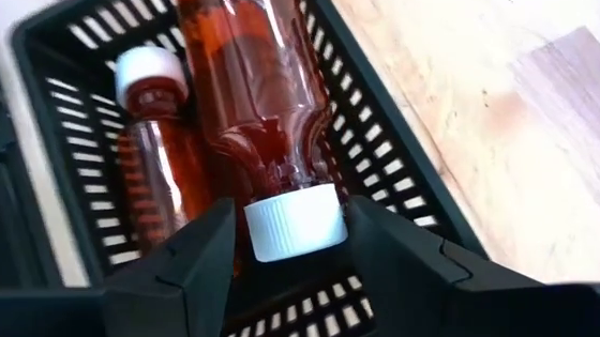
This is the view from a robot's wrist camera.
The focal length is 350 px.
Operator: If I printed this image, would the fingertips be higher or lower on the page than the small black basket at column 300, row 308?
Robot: higher
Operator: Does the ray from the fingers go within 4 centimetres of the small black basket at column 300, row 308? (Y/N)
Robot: N
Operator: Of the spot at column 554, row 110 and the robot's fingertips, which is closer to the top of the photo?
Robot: the spot at column 554, row 110
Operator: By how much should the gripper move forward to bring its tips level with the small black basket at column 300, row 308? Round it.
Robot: roughly 2 centimetres
